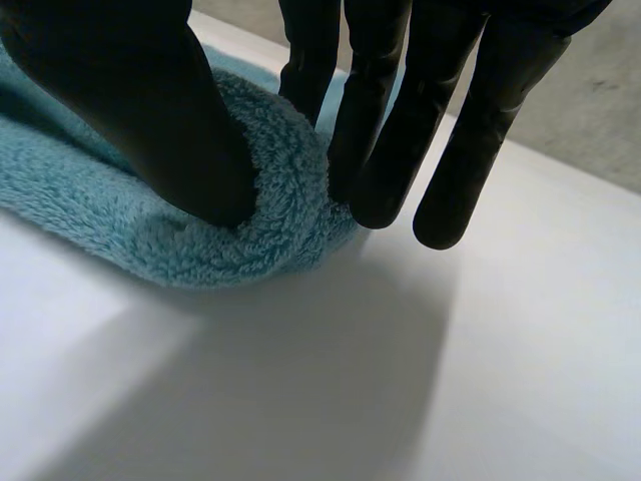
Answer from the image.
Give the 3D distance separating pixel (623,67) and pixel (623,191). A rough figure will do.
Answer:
16 centimeters.
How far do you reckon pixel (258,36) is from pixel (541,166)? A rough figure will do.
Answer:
50 centimeters.
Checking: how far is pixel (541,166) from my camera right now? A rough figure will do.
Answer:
52 centimeters.
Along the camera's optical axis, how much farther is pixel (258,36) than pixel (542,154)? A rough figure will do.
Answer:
11 centimeters.
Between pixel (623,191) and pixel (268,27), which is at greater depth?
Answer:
Pixel (268,27).
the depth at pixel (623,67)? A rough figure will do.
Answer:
50 centimeters.
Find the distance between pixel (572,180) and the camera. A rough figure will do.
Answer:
50 centimeters.
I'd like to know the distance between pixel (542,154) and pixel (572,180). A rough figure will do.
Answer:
8 centimeters.
